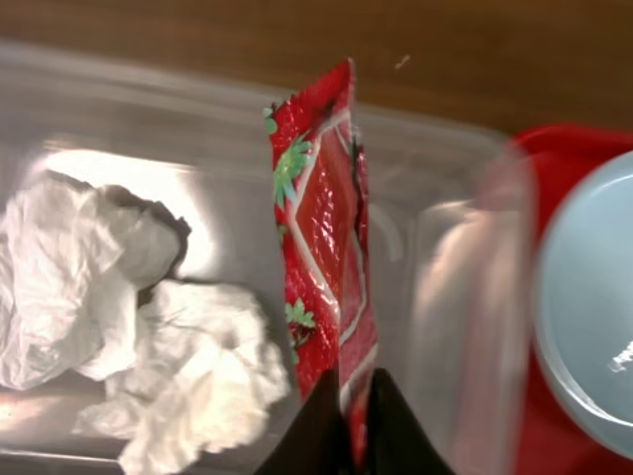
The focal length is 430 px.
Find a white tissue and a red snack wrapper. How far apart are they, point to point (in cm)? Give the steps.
White tissue: pixel (187, 403), depth ~ 20.6 cm
Red snack wrapper: pixel (319, 153), depth ~ 9.3 cm
Offset across the image ~ 12.3 cm
Depth offset = 20.6 - 9.3 = 11.3 cm
Total distance = sqrt(offset across the image**2 + depth offset**2) = sqrt(12.3**2 + 11.3**2) = 16.7 cm
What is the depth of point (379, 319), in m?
0.251
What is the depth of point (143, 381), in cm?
20.6
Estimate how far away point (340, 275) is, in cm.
8.8
